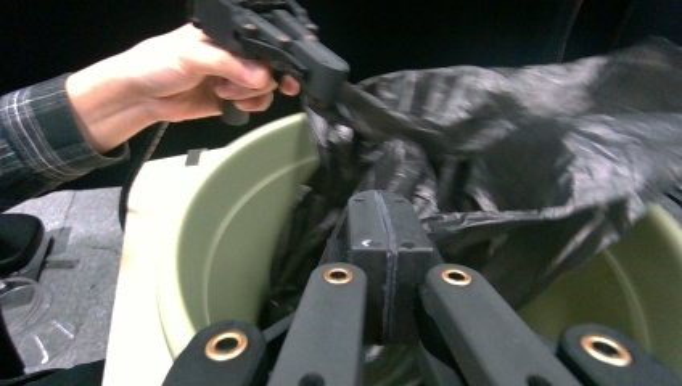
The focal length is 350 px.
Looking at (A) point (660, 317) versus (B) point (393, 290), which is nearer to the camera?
(B) point (393, 290)

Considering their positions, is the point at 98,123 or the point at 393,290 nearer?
the point at 393,290

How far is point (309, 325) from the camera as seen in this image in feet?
0.18

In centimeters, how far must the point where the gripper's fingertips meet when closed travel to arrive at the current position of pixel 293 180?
12.6

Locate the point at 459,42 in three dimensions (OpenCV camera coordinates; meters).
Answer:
(0.441, -0.558, 1.294)

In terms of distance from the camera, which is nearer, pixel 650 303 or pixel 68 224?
pixel 650 303

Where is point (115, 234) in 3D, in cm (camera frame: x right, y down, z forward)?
(-88.0, 16.1, 135.6)

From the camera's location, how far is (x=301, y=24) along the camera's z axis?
245mm

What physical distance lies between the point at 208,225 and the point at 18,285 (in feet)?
4.56

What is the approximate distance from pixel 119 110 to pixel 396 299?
30.4cm

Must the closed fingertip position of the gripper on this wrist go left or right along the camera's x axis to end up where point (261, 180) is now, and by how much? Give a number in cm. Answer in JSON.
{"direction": "left", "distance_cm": 5.7}

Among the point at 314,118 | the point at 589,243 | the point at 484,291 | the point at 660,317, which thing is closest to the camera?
the point at 484,291

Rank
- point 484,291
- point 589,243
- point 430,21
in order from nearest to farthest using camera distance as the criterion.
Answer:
point 484,291, point 589,243, point 430,21

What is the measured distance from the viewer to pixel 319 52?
8.34 inches

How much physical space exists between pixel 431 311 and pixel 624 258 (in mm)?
156

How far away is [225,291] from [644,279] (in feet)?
0.67

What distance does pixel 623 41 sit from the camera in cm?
120.5

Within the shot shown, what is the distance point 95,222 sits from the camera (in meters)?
1.41

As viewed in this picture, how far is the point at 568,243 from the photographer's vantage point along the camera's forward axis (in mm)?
125

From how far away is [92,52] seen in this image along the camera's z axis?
0.97 metres

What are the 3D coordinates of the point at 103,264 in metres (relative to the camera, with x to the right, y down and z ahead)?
(-0.844, 0.256, 1.237)

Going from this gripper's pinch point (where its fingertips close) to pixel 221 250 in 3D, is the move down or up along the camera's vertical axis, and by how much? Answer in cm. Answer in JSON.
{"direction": "down", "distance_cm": 2.4}

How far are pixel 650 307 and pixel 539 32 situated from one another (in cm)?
146.4

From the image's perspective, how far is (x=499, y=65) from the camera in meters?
1.40

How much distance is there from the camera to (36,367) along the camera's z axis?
970 mm

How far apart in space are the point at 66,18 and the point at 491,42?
136.5cm

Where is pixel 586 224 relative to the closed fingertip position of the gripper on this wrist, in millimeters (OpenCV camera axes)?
(77, 5, 9)
